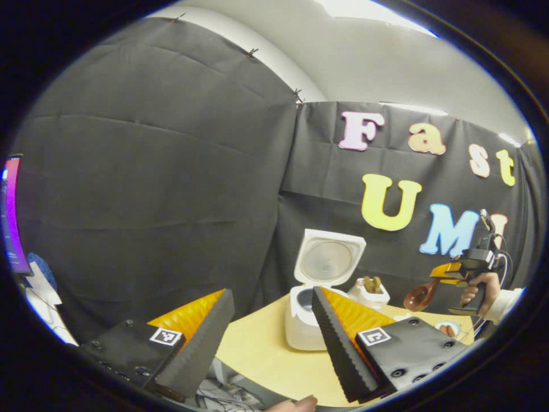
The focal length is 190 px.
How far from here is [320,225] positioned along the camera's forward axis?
1.20 m

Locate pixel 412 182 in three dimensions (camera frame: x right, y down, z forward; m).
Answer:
(0.859, -0.171, 0.888)

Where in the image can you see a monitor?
(12,217)

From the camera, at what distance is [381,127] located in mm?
1028

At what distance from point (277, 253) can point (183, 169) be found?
96.6 cm

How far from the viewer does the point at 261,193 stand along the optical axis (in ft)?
3.97

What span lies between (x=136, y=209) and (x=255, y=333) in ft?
2.36

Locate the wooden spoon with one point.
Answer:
[420, 296]

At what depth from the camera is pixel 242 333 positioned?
1.711 ft

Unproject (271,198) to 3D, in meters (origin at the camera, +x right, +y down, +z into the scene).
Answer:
(-0.019, -0.058, 1.308)

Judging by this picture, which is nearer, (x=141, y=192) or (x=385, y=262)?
(x=141, y=192)

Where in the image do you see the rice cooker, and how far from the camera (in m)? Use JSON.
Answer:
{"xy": [301, 320], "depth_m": 0.433}

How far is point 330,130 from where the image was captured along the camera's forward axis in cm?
126.1

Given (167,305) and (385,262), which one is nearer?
(167,305)

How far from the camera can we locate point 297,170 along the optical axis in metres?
1.36

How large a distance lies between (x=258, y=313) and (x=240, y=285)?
51.3cm

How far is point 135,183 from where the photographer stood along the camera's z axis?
21.45 inches

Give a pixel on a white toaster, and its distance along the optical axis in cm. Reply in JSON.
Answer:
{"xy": [370, 292], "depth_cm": 70.3}

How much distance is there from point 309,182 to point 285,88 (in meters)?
0.95

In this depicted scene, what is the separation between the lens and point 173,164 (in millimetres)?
675
